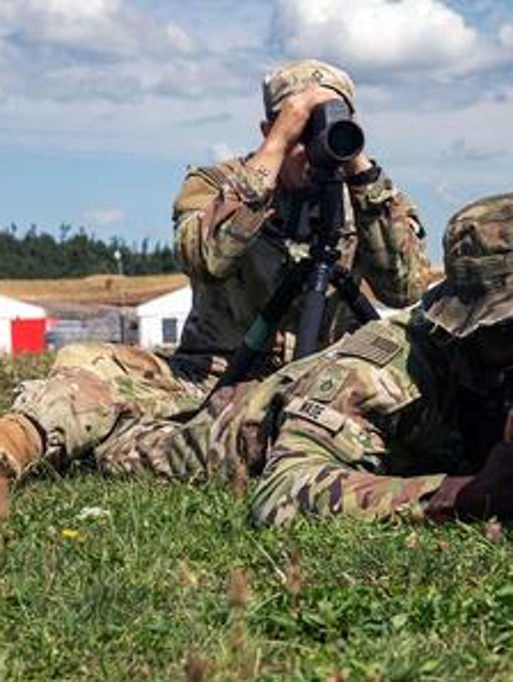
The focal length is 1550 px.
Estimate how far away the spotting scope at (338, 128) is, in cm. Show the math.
Edges: (334, 98), (334, 165)
Actual span ≈ 28.8 cm
Apparent span = 165 − 98 = 67 px
Depth = focal length × actual span / apparent span = 1550 × 28.8 / 67 = 666.3 cm
